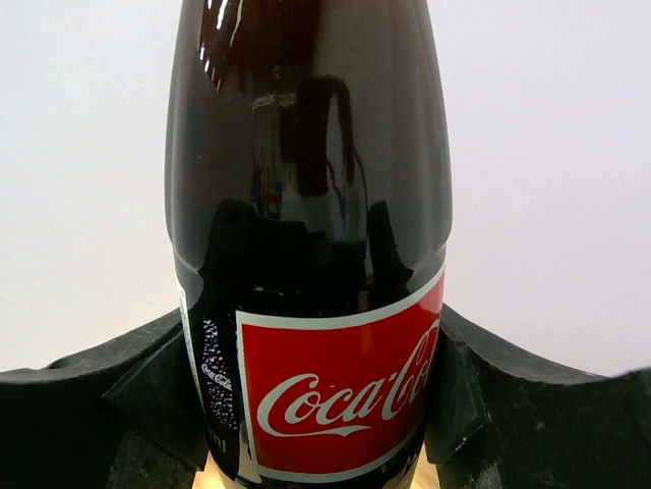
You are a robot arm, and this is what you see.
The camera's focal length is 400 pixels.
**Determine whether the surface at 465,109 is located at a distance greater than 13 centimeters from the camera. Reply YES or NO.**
YES

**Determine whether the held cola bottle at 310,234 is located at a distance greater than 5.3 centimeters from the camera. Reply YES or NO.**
YES

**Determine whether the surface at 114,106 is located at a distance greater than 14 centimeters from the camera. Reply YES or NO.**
YES

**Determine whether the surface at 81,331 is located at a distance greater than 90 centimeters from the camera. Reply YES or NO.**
NO

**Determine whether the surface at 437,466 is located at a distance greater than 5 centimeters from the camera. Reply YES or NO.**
YES

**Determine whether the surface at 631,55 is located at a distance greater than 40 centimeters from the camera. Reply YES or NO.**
NO

